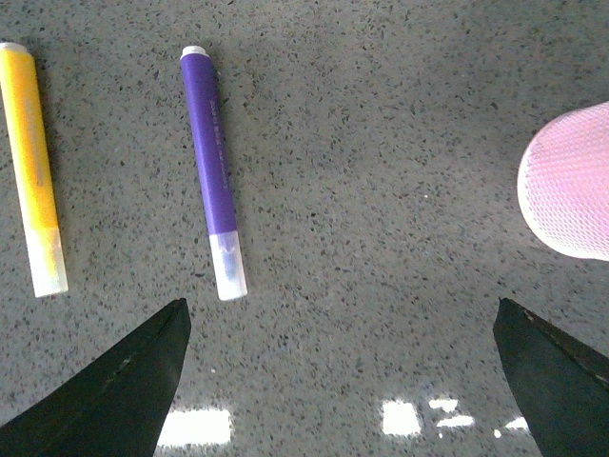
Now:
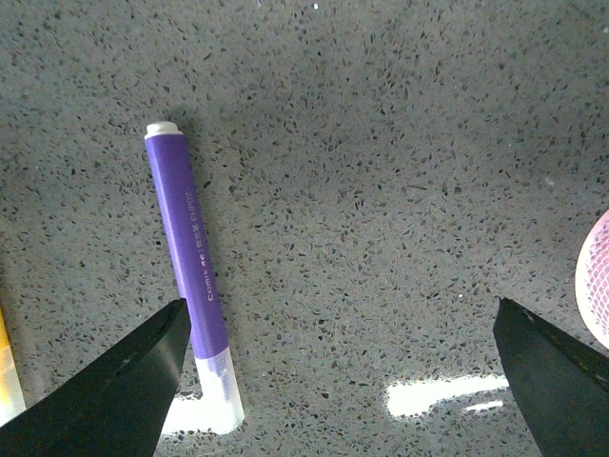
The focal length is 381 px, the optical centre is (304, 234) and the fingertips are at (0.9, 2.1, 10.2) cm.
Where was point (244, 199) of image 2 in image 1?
[254, 113]
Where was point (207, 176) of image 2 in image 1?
[226, 94]
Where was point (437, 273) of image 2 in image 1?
[407, 177]
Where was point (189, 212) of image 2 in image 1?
[212, 116]
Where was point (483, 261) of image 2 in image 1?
[444, 168]
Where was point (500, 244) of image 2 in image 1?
[457, 154]
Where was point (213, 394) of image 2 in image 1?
[222, 265]
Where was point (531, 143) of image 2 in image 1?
[480, 75]
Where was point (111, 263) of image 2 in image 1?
[146, 162]
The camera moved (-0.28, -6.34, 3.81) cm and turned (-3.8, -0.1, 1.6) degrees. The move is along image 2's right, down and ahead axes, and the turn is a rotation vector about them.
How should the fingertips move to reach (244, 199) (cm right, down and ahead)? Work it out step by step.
In image 1: (254, 113)
Lens distortion: small
Corrected for the turn = (254, 113) rotated by (3.8, 0.1, -1.6) degrees = (250, 86)
Parallax in y = 86 - 199 = -113 px
Pixels from centre = 86 - 234 = -148 px
Depth = (focal length × move down - pixels from centre × move ahead) / parallax = (381 × (-6.34) - (-148) × 3.81) / (-113) = (-2415.54 - (-563.88)) / (-113) = -1851.66 / (-113) = 16.4 cm
Right of the camera = (x - centre x) × depth / focal length = (244 - 304) × 16.4 / 381 = -2.6 cm
Down from the camera = (y - centre y) × depth / focal length = (199 - 234) × 16.4 / 381 = -1.5 cm
Offset = (right, down, depth) - fingertips = (-2.6, -1.5, 16.4) - (0.9, 2.1, 10.2) = (-3.5, -3.6, 6.2) cm
Between the fingers? no
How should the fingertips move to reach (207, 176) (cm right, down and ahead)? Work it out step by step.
In image 1: (226, 94)
Lens distortion: small
Corrected for the turn = (226, 94) rotated by (3.8, 0.1, -1.6) degrees = (220, 67)
Parallax in y = 67 - 176 = -109 px
Pixels from centre = 67 - 234 = -167 px
Depth = (focal length × move down - pixels from centre × move ahead) / parallax = (381 × (-6.34) - (-167) × 3.81) / (-109) = (-2415.54 - (-636.27)) / (-109) = -1779.27 / (-109) = 16.3 cm
Right of the camera = (x - centre x) × depth / focal length = (207 - 304) × 16.3 / 381 = -4.1 cm
Down from the camera = (y - centre y) × depth / focal length = (176 - 234) × 16.3 / 381 = -2.5 cm
Offset = (right, down, depth) - fingertips = (-4.1, -2.5, 16.3) - (0.9, 2.1, 10.2) = (-5.0, -4.6, 6.1) cm
Between the fingers? no
